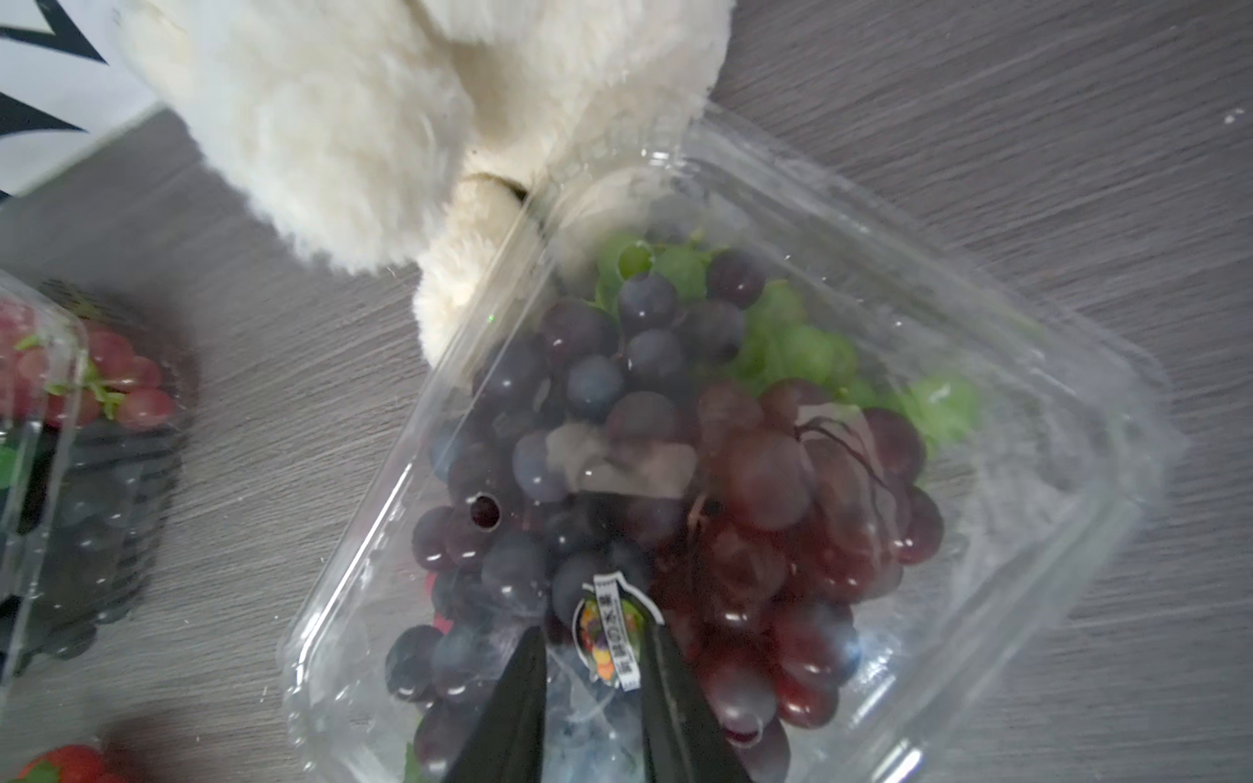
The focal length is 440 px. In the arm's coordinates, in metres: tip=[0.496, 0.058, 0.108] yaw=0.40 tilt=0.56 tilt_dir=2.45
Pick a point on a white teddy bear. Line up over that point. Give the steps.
White teddy bear: at (376, 115)
Spot straight below the gripper: (608, 642)
Gap right in the picture ≈ -0.036 m
Gap up in the picture ≈ 0.098 m
Picture right, in the arm's axes = (cos(yaw), sin(yaw)) = (cos(0.40), sin(0.40)) = (0.921, 0.389)
Picture up, in the arm's axes = (-sin(yaw), cos(yaw)) = (-0.389, 0.921)
Move = gap right × picture right + gap up × picture up = -0.036 × (0.921, 0.389) + 0.098 × (-0.389, 0.921) = (-0.071, 0.076) m
New position = tip + move = (0.496, 0.058) + (-0.071, 0.076) = (0.425, 0.134) m
Length of the move = √((-0.071)² + 0.076²) = 0.104 m
Lined up to begin with (within 0.02 m)? 0.104 ≥ 0.02, so no
